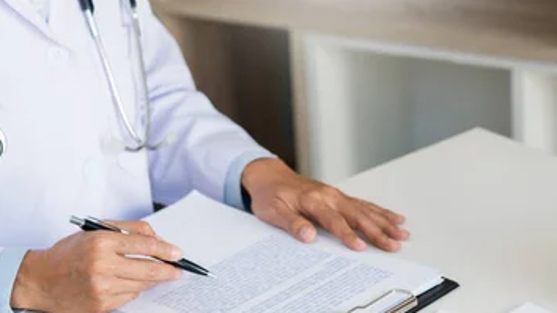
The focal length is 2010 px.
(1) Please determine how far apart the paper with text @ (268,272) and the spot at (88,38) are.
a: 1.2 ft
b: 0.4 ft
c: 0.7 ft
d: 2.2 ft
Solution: a
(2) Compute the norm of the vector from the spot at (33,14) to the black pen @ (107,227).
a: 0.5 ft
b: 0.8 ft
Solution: b
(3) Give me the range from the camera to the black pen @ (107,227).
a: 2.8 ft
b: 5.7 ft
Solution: b
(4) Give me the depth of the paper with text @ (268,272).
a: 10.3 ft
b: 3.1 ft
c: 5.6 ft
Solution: c
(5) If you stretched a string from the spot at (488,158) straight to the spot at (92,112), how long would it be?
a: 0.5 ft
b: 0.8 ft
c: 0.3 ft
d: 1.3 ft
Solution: d
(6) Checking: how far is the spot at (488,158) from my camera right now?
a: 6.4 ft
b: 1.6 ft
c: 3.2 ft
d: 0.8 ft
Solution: a
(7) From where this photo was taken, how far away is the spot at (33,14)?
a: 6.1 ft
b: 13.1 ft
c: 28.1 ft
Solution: a
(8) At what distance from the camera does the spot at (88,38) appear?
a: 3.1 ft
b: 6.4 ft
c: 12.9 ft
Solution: b
